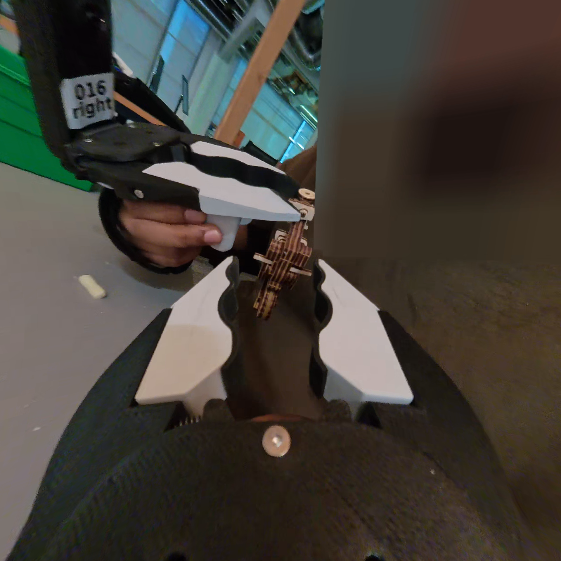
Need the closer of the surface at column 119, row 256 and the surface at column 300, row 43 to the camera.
The surface at column 119, row 256, I think.
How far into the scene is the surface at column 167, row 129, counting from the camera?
Approximately 7.5in.
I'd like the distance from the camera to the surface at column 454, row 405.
That's 2.4in.
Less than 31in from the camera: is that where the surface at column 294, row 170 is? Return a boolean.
True
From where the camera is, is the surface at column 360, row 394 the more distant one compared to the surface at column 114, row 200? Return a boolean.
False
